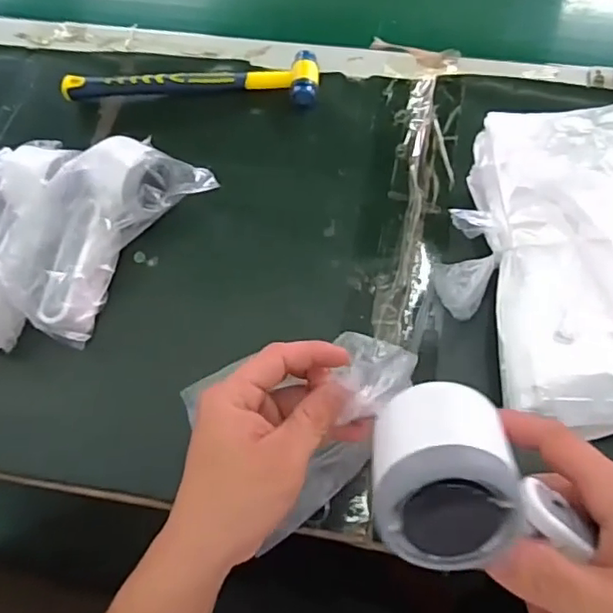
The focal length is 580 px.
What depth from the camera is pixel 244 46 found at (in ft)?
1.939

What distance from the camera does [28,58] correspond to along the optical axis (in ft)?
2.019

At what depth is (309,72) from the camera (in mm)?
538

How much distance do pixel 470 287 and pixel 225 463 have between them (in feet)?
0.691

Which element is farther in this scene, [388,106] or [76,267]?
[388,106]

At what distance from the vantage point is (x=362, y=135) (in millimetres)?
526

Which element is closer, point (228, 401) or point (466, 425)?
point (466, 425)

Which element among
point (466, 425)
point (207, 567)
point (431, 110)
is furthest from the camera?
point (431, 110)

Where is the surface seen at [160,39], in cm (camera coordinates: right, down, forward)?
(-15.2, -28.4, 60.4)

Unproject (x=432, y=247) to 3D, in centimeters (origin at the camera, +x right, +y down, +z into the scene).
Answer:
(10.5, -5.1, 47.2)

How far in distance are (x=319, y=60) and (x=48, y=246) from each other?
302mm

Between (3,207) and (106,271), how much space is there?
8.8 cm

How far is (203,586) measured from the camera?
31.9cm

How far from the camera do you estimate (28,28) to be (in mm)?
629

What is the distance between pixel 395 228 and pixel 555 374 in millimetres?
180

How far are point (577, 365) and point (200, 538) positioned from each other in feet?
0.813

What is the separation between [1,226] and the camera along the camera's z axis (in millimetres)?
452

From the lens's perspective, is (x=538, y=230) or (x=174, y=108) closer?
(x=538, y=230)

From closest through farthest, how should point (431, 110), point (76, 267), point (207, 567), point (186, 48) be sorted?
point (207, 567) < point (76, 267) < point (431, 110) < point (186, 48)

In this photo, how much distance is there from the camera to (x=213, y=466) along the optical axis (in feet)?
1.038

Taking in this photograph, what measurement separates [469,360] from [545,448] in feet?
0.523

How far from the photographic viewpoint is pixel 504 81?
1.688 ft

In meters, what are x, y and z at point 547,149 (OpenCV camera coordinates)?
(0.186, -0.122, 0.422)
